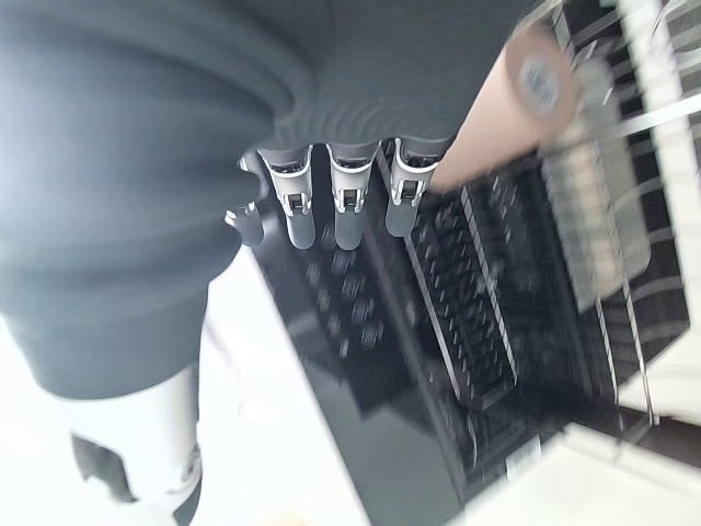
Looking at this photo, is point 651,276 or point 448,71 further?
point 651,276

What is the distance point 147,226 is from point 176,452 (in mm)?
48

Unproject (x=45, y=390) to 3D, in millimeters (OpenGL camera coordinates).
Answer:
(-47, -18, -57)

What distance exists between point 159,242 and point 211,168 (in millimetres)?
14

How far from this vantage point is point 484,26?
0.210 ft

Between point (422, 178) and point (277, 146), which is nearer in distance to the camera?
point (277, 146)

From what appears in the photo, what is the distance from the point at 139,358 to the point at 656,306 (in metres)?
0.64

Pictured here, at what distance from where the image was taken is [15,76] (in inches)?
1.42

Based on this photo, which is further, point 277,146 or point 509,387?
point 509,387

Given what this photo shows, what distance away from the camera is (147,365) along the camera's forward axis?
0.06m

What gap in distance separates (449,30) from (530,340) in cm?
44.3

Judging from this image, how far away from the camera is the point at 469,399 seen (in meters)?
0.40

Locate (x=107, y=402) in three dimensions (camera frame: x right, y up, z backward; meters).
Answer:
(-0.039, -0.021, -0.060)

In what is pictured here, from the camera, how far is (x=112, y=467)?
0.07 m

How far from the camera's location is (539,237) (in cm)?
42.0

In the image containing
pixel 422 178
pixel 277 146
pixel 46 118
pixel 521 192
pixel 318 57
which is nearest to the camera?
pixel 46 118

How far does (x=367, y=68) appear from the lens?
0.07 m

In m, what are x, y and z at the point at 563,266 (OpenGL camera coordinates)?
(0.281, 0.019, -0.428)

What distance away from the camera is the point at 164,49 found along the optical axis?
1.60 inches

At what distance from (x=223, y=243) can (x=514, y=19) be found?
0.230 ft

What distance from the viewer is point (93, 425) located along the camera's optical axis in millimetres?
61

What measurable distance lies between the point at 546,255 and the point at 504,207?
0.270 ft

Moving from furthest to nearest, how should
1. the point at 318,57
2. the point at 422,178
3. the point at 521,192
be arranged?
the point at 521,192, the point at 422,178, the point at 318,57
